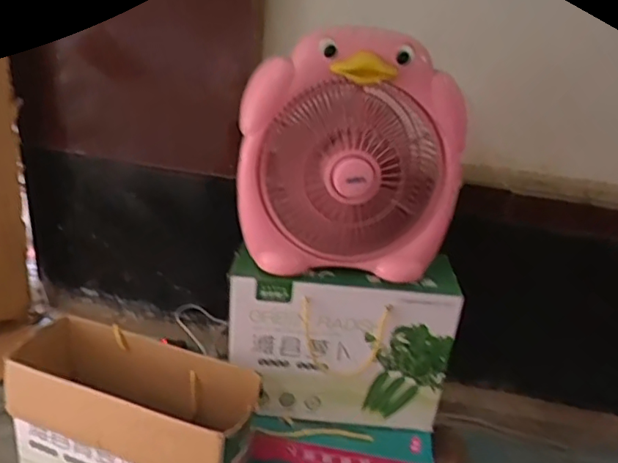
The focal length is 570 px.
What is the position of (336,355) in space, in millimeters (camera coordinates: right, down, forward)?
(44, 199, 911)

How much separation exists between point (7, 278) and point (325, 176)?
0.770 metres

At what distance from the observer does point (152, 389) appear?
925mm

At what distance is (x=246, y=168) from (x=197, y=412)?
0.404 m

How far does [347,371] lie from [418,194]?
12.46 inches

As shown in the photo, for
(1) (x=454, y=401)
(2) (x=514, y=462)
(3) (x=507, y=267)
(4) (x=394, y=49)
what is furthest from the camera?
(3) (x=507, y=267)

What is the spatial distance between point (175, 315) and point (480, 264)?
0.743 meters

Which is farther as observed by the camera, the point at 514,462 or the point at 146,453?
the point at 514,462

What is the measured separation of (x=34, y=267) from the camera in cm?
134.0

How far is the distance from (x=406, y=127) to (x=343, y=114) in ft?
0.548

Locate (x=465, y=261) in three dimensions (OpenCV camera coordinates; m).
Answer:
(0.396, 0.075, 1.434)

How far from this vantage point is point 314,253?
87.1 cm

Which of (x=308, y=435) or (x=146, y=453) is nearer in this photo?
(x=146, y=453)

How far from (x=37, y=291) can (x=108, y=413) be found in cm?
69.2

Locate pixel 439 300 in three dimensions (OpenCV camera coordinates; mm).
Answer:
(199, 105, 864)

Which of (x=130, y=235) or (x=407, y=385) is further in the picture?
(x=130, y=235)

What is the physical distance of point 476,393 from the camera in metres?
1.210

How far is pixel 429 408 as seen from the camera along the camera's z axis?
37.94 inches

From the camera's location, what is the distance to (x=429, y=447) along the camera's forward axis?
3.100 feet

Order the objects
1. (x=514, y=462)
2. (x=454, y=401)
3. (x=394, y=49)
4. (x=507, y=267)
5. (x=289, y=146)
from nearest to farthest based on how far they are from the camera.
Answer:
(x=394, y=49), (x=289, y=146), (x=514, y=462), (x=454, y=401), (x=507, y=267)

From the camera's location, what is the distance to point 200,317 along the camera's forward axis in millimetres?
1309

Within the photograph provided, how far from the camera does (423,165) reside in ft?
3.064

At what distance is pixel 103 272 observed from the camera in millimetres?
1323
